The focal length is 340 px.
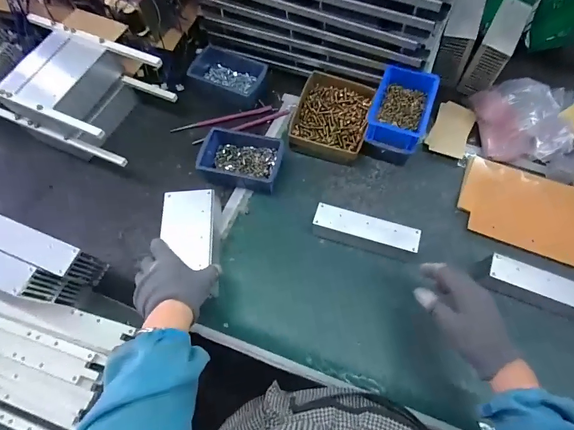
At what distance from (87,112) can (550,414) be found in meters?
0.796

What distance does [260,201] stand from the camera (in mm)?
639

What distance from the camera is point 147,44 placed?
71.3cm

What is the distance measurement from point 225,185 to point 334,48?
1.130 feet

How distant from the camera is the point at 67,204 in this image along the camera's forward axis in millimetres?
648

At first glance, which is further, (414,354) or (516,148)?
(516,148)

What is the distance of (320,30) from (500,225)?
492 millimetres

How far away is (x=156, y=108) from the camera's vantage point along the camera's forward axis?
752mm

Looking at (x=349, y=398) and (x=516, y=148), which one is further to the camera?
(x=516, y=148)

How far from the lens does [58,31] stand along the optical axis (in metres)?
0.668

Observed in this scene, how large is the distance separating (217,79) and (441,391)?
2.405 feet

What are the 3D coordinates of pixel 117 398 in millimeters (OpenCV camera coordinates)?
(-156, 170, 330)

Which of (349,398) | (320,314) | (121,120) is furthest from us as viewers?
(121,120)

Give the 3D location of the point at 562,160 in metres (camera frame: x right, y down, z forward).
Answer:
(0.517, -0.102, 0.602)

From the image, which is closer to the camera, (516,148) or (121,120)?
(516,148)

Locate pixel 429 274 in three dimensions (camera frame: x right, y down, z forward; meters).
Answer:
(0.190, 0.079, 0.441)

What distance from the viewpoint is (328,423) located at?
36.5 cm

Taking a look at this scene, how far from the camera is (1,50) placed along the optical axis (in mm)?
762

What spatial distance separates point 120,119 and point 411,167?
23.29 inches

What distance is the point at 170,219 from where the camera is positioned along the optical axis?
563 mm

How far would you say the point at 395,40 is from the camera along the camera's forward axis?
57.9 cm

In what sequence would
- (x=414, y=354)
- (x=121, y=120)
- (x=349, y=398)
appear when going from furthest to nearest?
(x=121, y=120)
(x=414, y=354)
(x=349, y=398)

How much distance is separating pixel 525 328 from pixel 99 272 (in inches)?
29.32
